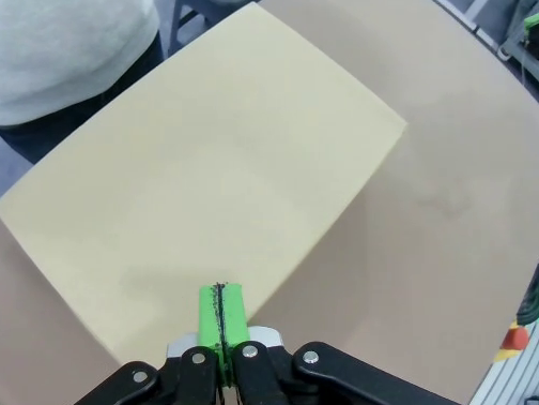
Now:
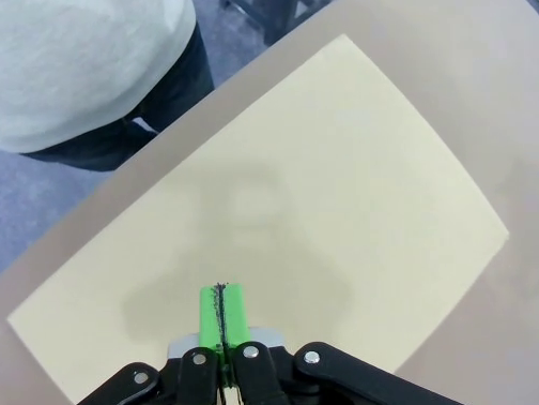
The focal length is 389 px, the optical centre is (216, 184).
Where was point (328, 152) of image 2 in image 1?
[245, 69]
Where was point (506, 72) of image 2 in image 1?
[406, 44]
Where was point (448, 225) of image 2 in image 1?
[349, 114]
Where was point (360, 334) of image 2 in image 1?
[290, 193]
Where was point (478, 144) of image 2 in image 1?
[386, 96]
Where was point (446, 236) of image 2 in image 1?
[349, 121]
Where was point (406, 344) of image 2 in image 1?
[334, 203]
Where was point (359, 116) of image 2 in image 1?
[266, 47]
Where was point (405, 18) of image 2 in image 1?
[313, 12]
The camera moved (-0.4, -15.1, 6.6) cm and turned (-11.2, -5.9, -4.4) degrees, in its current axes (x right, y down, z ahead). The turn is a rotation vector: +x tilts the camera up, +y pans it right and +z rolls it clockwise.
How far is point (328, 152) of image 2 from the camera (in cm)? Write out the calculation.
Match in image 1: (245, 69)
Lens distortion: small
Without the rotation = (245, 69) rotated by (11.2, 5.9, 4.4) degrees = (303, -18)
Shift in y = -18 - 152 = -170 px
Pixels from centre = -18 - 184 = -202 px
Depth = (focal length · move down - pixels from centre · move ahead) / shift = (389 · (-15.1) - (-202) · 6.6) / (-170) = (-5873.9 - (-1333.2)) / (-170) = -4540.7 / (-170) = 26.7 cm
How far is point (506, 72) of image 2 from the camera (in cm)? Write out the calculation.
Match in image 1: (406, 44)
Lens distortion: too large to triangulate
Depth ≈ 39.9 cm
